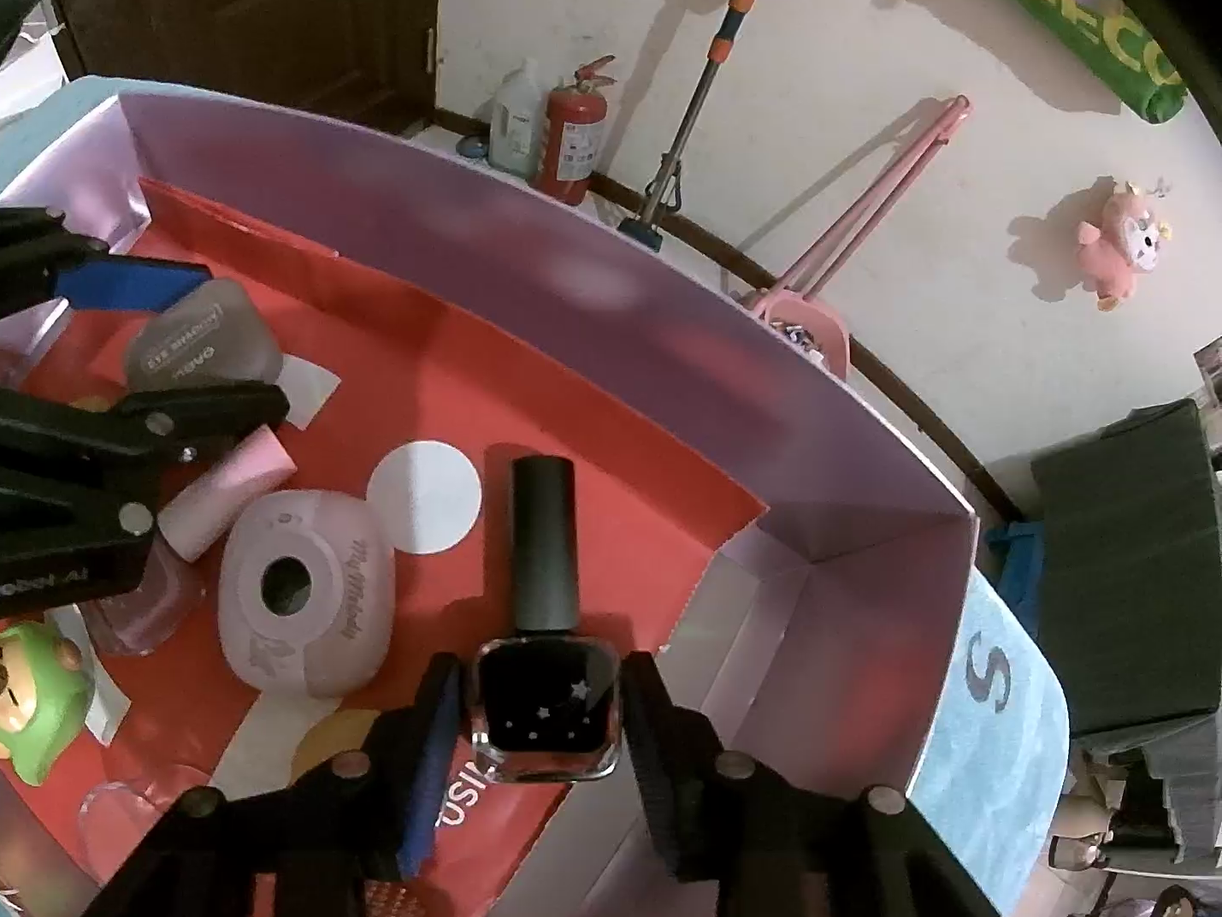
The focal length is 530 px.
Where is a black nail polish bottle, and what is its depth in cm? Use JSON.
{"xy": [545, 703], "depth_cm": 11.1}
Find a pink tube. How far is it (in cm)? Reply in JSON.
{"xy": [231, 489], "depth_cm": 12.0}
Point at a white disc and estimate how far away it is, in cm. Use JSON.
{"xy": [427, 498], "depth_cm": 13.9}
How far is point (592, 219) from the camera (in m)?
0.090
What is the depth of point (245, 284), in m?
0.147
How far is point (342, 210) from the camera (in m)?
0.117
